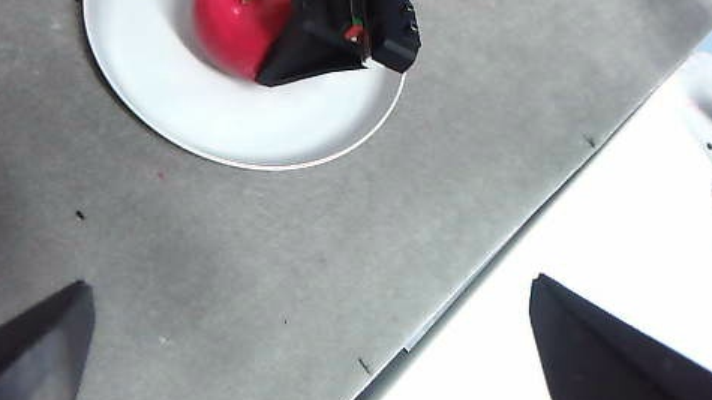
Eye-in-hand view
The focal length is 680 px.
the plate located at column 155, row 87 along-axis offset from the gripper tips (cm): 23.9
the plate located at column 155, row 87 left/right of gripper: left
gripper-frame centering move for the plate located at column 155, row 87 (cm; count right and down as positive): -8.5, 3.2
